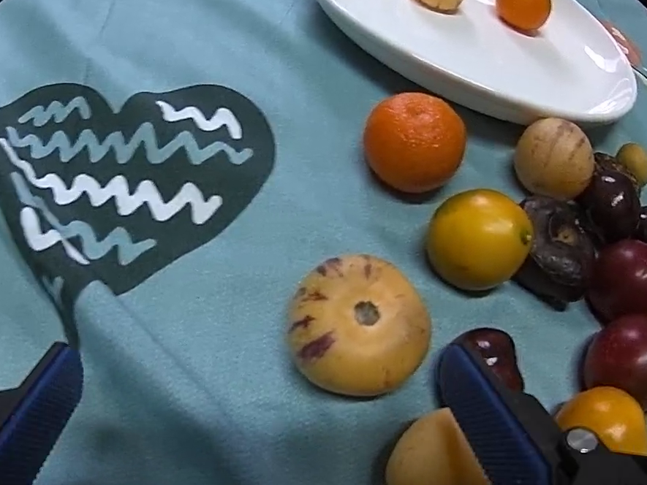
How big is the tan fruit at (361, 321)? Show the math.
True size ≈ 4.3 cm
Endpoints: (306, 377), (405, 278)
Apparent size = √((405 − 306)² + (377 − 278)²) = 140 px
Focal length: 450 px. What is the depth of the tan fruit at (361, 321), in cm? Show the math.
Distance = focal length × true size / apparent size = 450 × 4.3 / 140 = 13.8 cm
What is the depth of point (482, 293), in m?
0.162
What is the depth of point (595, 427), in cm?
10.3
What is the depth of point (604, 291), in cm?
14.7
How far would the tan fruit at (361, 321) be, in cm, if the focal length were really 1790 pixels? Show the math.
Distance = focal length × true size / apparent size = 1790 × 4.3 / 140 = 55.0 cm
